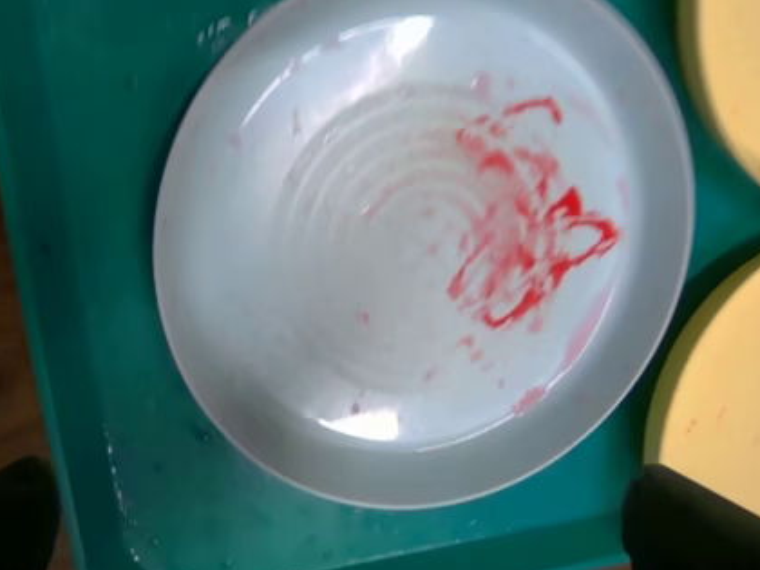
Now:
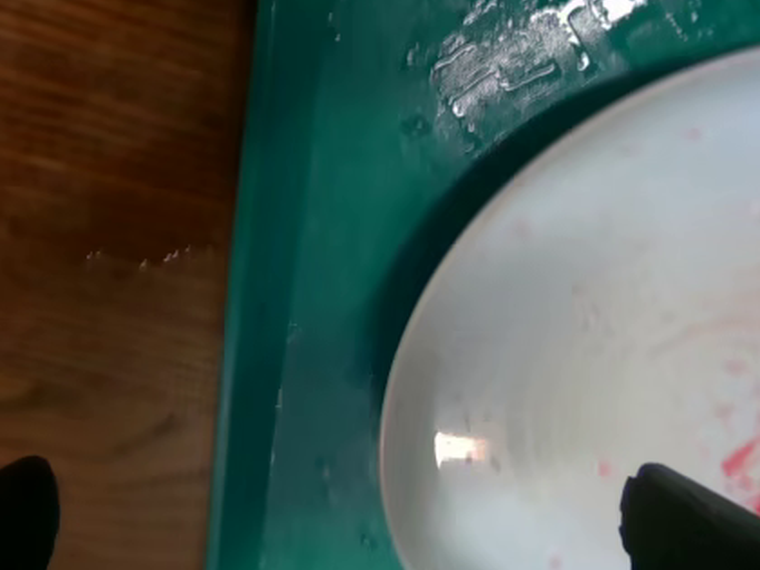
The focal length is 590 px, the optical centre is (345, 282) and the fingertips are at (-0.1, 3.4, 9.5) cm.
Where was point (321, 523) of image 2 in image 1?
[155, 430]
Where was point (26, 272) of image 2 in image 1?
out of view
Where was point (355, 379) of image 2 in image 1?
[144, 297]
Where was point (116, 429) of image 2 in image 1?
out of view
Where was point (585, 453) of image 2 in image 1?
[345, 312]
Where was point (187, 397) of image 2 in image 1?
[11, 350]
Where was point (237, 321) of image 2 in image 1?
[25, 263]
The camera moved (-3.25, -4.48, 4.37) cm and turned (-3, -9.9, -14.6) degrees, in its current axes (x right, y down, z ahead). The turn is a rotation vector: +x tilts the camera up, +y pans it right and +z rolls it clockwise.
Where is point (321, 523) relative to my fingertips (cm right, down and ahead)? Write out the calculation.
Same point in image 1: (155, 430)
Lens distortion: small
Without the rotation = (155, 430) rotated by (3, 9.9, 14.6) degrees = (238, 355)
Disparity in y = 355 - 523 = -168 px
Pixels from centre = 355 - 282 = 73 px
Depth = (focal length × move down - pixels from centre × move ahead) / disparity = (590 × (-4.48) - 73 × 4.37) / (-168) = (-2643.2 - 319.01) / (-168) = -2962.21 / (-168) = 17.6 cm
Right of the camera = (x - centre x) × depth / focal length = (321 - 345) × 17.6 / 590 = -0.7 cm
Down from the camera = (y - centre y) × depth / focal length = (523 - 282) × 17.6 / 590 = 7.2 cm
Offset = (right, down, depth) - fingertips = (-0.7, 7.2, 17.6) - (-0.1, 3.4, 9.5) = (-0.6, 3.8, 8.1) cm
If I closed now, would that point be between the fingertips? no
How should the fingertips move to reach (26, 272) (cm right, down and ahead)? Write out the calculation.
Same point in image 1: out of view, so can't triangulate
Depth by eye ≈ 15.7 cm
Right of the camera = (x - centre x) × depth / focal length = (26 - 345) × 15.7 / 590 = -8.5 cm
Down from the camera = (y - centre y) × depth / focal length = (272 - 282) × 15.7 / 590 = -0.3 cm
Offset = (right, down, depth) - fingertips = (-8.5, -0.3, 15.7) - (-0.1, 3.4, 9.5) = (-8.4, -3.7, 6.2) cm
If I closed now, would that point be between the fingertips? no
